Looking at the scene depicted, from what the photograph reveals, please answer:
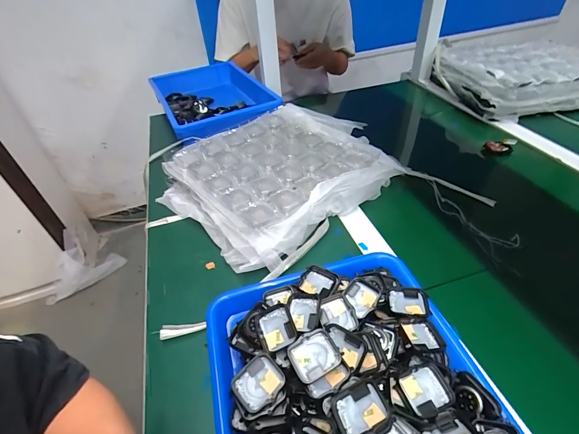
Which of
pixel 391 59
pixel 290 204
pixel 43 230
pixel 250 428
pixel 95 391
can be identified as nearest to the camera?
pixel 250 428

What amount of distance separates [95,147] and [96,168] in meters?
0.099

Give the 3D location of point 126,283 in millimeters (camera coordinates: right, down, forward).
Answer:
(-692, 282, 1367)

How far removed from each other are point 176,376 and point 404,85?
36.03 inches

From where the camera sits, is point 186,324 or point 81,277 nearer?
point 186,324

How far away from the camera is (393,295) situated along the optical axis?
0.365 m

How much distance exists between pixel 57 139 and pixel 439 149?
151.0cm

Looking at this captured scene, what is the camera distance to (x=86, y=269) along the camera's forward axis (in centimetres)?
130.8

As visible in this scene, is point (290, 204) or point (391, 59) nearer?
point (290, 204)

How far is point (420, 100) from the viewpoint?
3.030ft

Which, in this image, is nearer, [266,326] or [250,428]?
[250,428]

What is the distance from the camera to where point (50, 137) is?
4.368 ft

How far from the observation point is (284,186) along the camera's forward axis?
49.4 centimetres

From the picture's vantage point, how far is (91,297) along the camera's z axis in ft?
4.220

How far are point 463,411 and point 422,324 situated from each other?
0.080m

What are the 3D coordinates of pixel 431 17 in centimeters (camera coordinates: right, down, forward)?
(34.0, -47.8, 76.7)

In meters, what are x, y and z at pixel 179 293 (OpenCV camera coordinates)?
(-0.146, 0.101, 0.428)

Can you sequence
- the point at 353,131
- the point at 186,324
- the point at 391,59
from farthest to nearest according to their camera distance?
the point at 391,59 → the point at 353,131 → the point at 186,324

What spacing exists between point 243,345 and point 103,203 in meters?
1.479

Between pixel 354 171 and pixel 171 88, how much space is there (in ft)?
2.688

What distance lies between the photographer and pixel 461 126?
0.779 m

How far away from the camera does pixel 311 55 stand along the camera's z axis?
37.00 inches

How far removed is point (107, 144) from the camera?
4.672 feet
